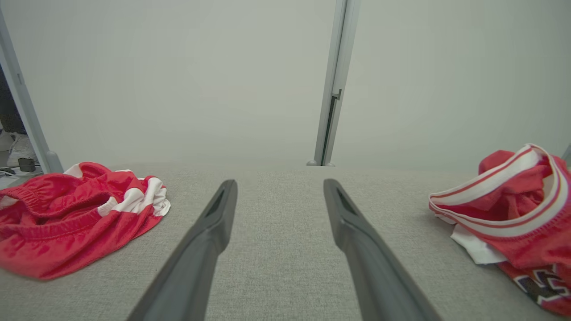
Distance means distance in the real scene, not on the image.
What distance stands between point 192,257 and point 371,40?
2.502 feet

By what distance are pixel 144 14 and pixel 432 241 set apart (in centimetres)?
85.6

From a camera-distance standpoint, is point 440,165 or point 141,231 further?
point 440,165

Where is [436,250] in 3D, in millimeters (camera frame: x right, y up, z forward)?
(186, -98, 261)

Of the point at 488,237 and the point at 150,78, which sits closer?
the point at 488,237

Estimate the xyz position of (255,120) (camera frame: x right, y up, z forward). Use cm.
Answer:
(-10.2, 17.3, 74.1)

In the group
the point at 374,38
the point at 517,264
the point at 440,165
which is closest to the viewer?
the point at 517,264

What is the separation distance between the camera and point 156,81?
2.195 feet

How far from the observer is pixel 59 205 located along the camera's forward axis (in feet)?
0.860

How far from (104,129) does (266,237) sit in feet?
2.598

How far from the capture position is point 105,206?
244 millimetres

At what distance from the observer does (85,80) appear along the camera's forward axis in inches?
25.71

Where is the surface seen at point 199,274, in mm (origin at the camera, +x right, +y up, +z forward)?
(-26, -32, 65)

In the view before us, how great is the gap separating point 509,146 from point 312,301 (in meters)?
1.028

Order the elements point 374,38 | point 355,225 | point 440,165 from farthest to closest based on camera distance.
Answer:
point 440,165 → point 374,38 → point 355,225

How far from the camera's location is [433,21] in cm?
61.3

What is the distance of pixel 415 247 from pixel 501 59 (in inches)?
31.67

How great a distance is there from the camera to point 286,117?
74.1 cm

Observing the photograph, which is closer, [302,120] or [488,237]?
[488,237]

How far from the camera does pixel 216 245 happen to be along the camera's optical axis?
0.267 ft

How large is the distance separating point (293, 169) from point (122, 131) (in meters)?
0.655

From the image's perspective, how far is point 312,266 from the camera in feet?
0.760

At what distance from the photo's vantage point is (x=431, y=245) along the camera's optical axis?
0.269 metres
